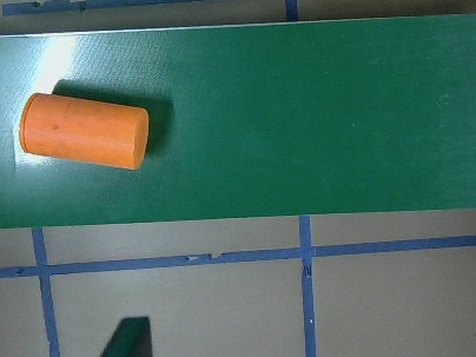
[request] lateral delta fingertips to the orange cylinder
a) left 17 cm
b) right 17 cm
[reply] a
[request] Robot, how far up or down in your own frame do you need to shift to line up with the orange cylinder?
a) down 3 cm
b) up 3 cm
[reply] b
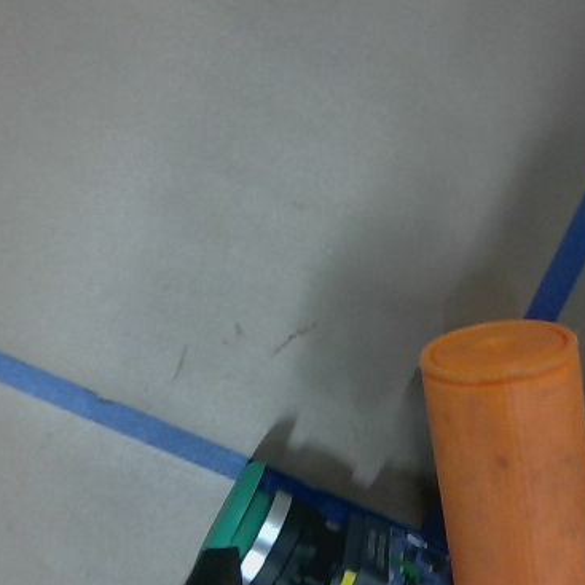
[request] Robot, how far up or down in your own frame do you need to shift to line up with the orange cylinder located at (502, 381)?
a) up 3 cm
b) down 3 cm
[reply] a
